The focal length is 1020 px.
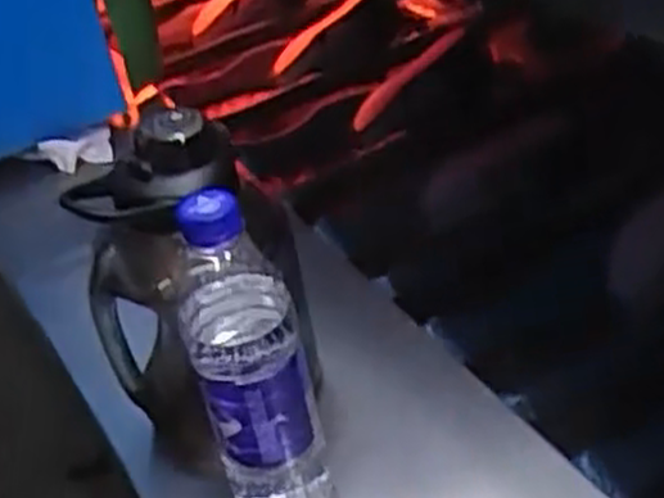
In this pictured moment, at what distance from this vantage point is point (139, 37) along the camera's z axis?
138.9 cm

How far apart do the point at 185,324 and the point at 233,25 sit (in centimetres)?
95.7

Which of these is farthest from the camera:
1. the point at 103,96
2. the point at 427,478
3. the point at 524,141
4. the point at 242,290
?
the point at 103,96

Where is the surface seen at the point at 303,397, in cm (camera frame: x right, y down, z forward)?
(-1.6, 8.8, 60.3)

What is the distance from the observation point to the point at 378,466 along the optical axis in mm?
678

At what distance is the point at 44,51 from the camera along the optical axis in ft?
5.01

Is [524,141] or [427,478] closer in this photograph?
[427,478]

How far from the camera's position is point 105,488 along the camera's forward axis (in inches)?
50.06

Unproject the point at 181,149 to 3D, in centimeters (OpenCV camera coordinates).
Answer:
(-8.9, -5.9, 61.9)

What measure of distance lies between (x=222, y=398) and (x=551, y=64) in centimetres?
54.8

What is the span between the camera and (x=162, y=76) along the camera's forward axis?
1.41m

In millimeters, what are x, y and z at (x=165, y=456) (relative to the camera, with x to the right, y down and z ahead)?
(-116, 146, 718)

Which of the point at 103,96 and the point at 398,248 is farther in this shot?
the point at 103,96

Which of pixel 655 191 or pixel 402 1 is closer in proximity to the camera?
pixel 655 191

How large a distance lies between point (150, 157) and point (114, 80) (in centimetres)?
84.2

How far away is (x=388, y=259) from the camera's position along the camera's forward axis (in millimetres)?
977

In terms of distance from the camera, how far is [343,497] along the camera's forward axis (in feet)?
2.18

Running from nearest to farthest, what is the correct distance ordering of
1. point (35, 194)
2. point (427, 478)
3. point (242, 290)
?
point (242, 290)
point (427, 478)
point (35, 194)

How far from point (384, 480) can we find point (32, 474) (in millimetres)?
777

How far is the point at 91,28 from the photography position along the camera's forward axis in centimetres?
139.6

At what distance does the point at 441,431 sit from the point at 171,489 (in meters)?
0.19

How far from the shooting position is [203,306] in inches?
22.97

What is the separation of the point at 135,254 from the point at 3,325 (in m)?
0.55
